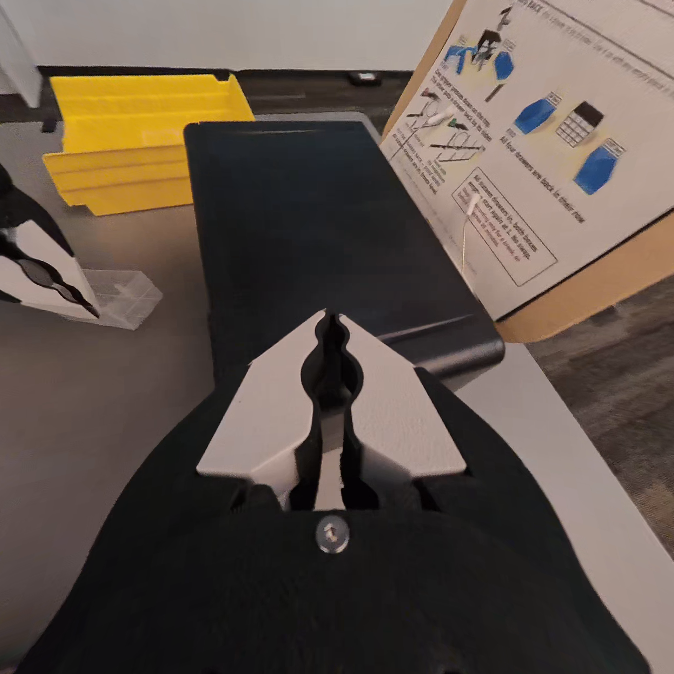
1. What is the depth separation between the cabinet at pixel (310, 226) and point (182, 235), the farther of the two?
around 26.2 centimeters
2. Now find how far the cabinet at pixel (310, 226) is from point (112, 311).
around 25.7 centimeters
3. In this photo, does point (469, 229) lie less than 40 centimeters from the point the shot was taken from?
yes
